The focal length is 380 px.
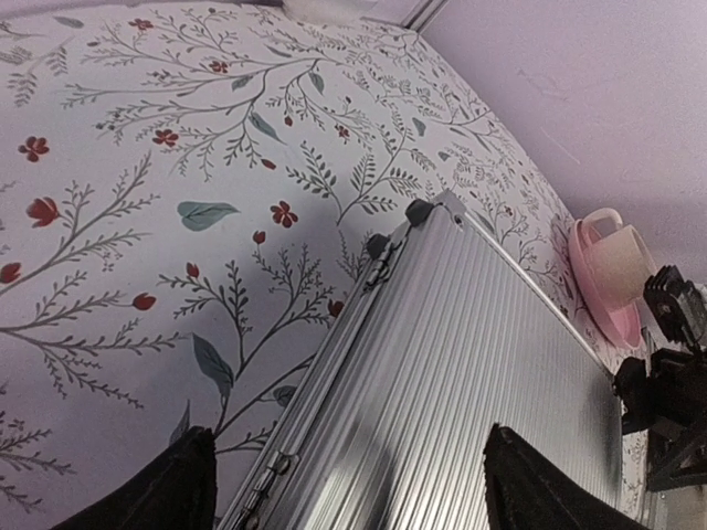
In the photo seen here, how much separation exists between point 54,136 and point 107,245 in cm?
7.3

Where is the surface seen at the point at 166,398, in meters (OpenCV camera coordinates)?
(-0.072, 0.054, 0.128)

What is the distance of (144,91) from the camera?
191 millimetres

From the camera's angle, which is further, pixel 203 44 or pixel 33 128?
pixel 203 44

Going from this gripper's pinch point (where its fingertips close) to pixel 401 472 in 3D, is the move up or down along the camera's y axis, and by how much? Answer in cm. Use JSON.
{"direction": "down", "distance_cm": 1.8}

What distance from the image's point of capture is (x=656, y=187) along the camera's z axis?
484 millimetres

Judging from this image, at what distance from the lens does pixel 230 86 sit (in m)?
0.235

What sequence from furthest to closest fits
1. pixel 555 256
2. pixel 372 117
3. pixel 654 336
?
pixel 654 336 → pixel 555 256 → pixel 372 117

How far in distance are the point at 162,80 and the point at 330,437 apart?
0.227m

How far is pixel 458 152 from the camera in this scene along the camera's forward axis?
1.257 ft

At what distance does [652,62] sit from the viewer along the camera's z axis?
0.405m

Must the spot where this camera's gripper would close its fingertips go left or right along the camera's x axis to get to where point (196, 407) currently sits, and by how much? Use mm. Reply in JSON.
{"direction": "left", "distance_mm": 61}

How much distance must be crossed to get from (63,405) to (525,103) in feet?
2.309

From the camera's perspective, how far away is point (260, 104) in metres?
0.243

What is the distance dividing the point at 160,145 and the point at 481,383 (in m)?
0.200

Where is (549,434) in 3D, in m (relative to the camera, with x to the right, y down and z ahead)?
(0.108, 0.094, 0.170)

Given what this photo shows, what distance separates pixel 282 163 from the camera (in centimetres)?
22.6

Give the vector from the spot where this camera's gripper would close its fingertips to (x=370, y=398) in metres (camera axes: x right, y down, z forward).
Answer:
(0.006, -0.008, 0.022)

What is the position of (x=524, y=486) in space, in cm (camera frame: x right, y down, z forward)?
(3.9, 5.0, 6.8)

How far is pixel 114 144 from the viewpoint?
16.4 cm

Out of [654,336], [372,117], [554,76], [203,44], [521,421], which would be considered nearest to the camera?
[521,421]

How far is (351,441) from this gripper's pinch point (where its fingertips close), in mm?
11

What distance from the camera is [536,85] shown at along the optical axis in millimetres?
545

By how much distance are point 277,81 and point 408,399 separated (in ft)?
0.814

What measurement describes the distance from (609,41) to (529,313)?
0.547 m

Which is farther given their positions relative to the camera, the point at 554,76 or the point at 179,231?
the point at 554,76

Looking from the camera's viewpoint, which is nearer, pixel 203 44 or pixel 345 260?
pixel 345 260
